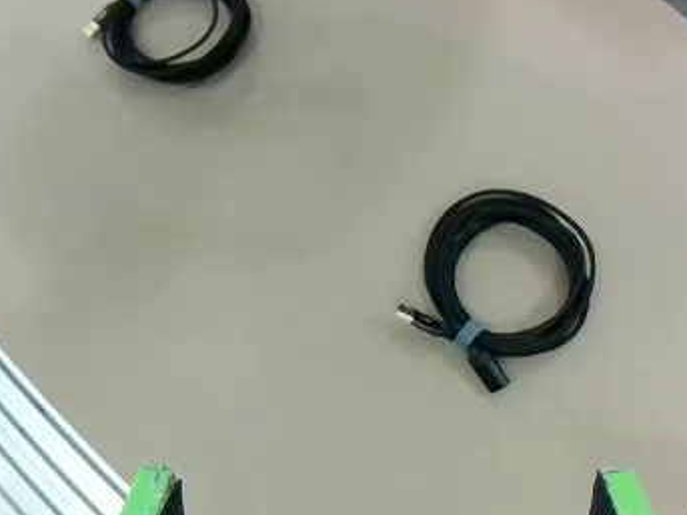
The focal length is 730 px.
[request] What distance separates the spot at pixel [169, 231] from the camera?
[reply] 547mm
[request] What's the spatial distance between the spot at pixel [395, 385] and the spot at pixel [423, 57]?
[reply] 265mm
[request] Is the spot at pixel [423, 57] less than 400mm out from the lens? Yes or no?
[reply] no
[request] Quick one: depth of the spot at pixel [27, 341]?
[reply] 528mm
